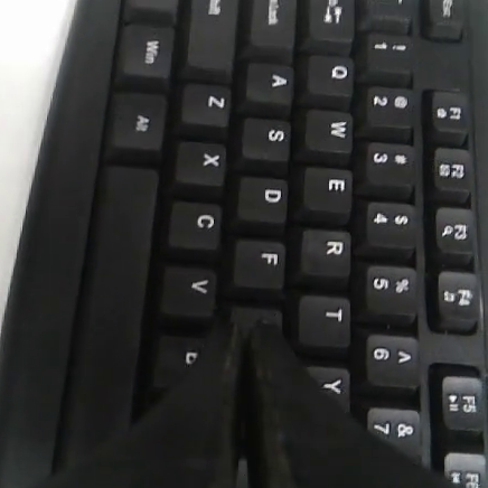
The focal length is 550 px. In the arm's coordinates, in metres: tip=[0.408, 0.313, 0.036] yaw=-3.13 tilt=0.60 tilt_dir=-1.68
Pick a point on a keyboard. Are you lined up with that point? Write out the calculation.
Keyboard: pixel (281, 158)
Going straight down, the gripper lands at: (231, 387)
Error right in the picture: about 0.014 m
Error up in the picture: about 0.067 m
Picture right, in the arm's axes = (cos(yaw), sin(yaw)) = (cos(-3.13), sin(-3.13)) = (-1.000, -0.012)
Picture up, in the arm's axes = (-sin(yaw), cos(yaw)) = (0.012, -1.000)
Move = error right * picture right + error up * picture up = 0.014 * (-1.000, -0.012) + 0.067 * (0.012, -1.000) = (-0.013, -0.067) m
Target = tip + move = (0.408, 0.313) + (-0.013, -0.067) = (0.395, 0.246) m
Length of the move = sqrt((-0.013)^2 + (-0.067)^2) = 0.068 m
Lined up (within 0.02 m)? 0.068 >= 0.02, so no
